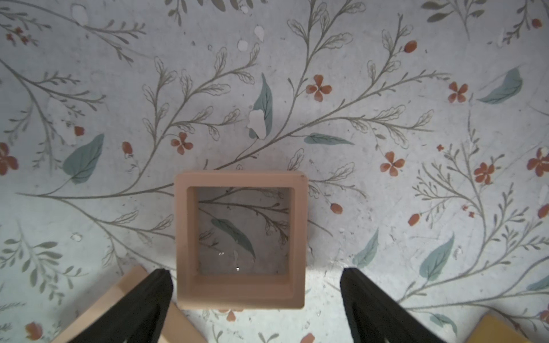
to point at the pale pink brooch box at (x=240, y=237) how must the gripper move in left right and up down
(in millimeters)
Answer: 13 millimeters left; 1 millimeter up
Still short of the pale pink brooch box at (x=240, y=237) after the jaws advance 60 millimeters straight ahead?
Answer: no
